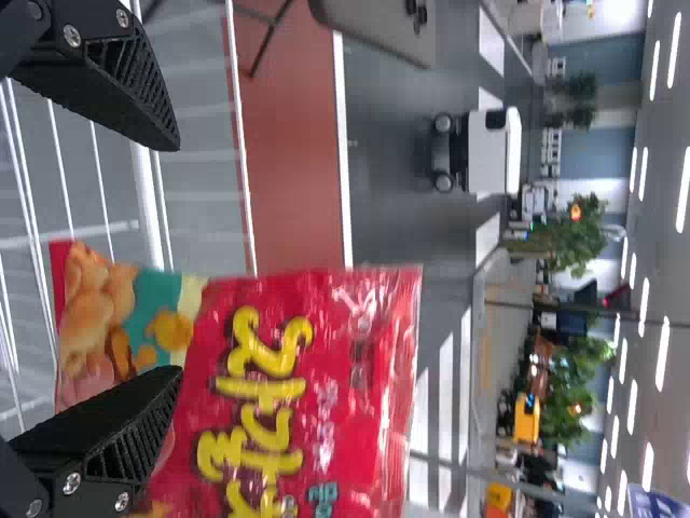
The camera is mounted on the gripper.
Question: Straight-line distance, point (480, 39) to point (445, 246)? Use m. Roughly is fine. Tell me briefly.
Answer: The segment joining point (480, 39) and point (445, 246) has a length of 2.6 metres.

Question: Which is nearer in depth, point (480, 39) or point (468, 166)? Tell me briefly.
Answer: Looking at point (480, 39) and point (468, 166), what sits nearer the lens is point (468, 166).

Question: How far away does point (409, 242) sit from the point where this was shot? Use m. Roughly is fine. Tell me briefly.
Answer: Point (409, 242) sits 3.5 metres from the camera.

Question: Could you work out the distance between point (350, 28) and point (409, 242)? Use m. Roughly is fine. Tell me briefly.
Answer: The straight-line distance between point (350, 28) and point (409, 242) is 2.7 metres.

